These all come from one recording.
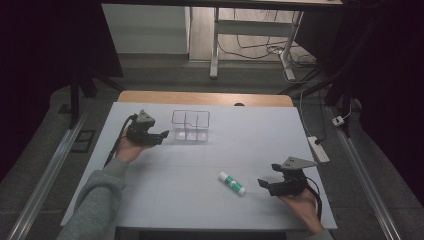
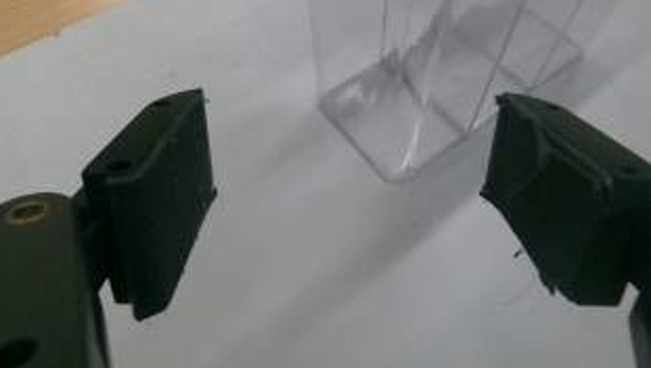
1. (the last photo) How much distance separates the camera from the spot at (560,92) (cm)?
21.3 cm
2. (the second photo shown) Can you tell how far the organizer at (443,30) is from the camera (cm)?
12.9 cm
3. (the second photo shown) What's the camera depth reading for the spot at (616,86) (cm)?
21.2 cm
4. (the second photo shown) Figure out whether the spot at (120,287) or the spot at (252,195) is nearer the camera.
the spot at (120,287)
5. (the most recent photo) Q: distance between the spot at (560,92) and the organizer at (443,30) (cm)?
11.3 cm
